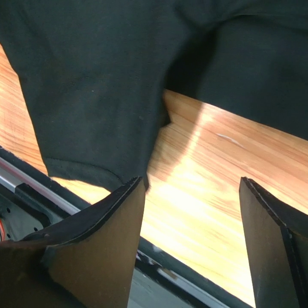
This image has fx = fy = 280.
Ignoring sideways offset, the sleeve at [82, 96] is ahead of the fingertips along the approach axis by 81 mm.
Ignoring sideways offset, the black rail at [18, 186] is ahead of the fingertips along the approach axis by 74 mm.
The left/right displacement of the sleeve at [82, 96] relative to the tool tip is 81 mm left.
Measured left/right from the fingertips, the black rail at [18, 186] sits 182 mm left.
